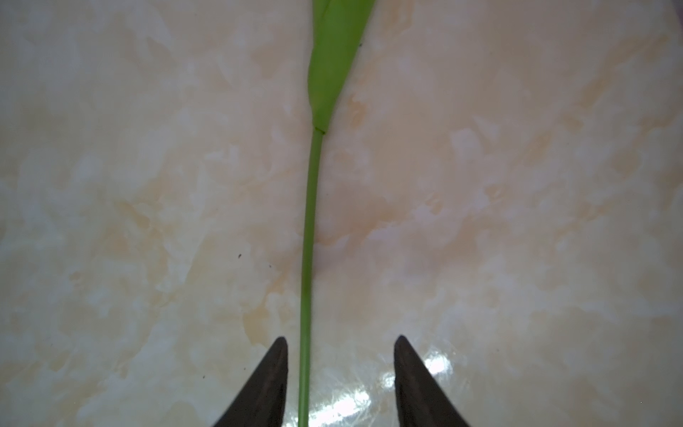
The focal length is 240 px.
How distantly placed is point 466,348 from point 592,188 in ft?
0.31

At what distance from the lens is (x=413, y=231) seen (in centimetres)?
12.0

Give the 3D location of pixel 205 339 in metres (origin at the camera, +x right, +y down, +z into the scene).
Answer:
(-0.071, 0.062, 0.126)

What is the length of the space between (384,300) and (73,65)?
19.3 cm

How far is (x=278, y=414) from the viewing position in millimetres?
82

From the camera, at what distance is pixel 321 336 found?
0.12m

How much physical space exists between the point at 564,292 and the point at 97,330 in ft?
0.80

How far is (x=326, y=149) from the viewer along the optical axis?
118mm

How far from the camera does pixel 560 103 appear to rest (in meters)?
0.11

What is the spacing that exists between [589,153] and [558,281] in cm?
6.0

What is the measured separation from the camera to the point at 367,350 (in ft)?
0.41

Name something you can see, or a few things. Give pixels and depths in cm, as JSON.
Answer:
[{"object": "marbled table", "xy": [517, 184], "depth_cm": 11.7}]

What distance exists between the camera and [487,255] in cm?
11.9

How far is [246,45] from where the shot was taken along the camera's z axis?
117 mm

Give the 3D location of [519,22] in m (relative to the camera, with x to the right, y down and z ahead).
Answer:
(0.085, -0.085, 0.113)
